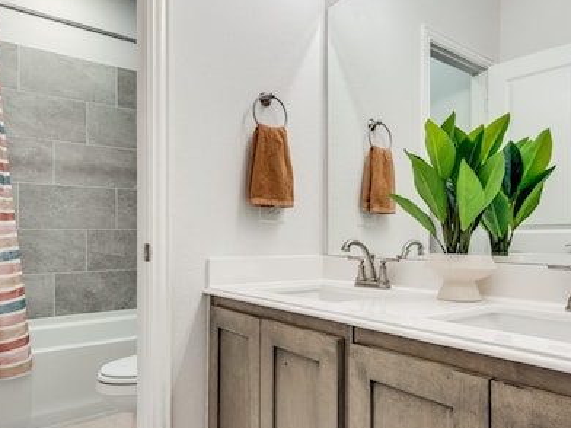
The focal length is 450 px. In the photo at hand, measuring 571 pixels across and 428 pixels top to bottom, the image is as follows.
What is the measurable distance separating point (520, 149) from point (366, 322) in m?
0.69

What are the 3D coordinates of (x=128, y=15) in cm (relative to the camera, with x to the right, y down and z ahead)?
(-103, -132, 311)

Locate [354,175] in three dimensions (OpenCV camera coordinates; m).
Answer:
(0.28, -0.15, 1.78)

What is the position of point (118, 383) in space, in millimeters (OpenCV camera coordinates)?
(-701, 720, 1942)

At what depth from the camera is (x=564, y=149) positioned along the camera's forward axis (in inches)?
44.5

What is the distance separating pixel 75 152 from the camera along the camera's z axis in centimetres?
286

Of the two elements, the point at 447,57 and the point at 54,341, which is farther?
the point at 54,341

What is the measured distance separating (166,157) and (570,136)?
118 cm

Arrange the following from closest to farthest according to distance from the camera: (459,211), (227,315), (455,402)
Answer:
(455,402)
(459,211)
(227,315)

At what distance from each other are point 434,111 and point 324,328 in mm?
849

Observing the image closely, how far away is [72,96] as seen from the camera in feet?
9.40

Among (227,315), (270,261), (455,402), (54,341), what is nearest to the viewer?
(455,402)

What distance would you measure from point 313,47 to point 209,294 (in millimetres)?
1108

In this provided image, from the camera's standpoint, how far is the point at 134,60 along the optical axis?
122 inches

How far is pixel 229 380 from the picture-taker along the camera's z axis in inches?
55.9

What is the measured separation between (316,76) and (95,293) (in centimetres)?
196

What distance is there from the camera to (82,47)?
2.92 m

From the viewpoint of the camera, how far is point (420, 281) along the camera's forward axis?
4.93 feet

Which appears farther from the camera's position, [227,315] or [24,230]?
[24,230]

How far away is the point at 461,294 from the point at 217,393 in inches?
33.3

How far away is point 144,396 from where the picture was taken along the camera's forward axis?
4.84 ft

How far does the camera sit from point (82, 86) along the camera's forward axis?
2.91 meters
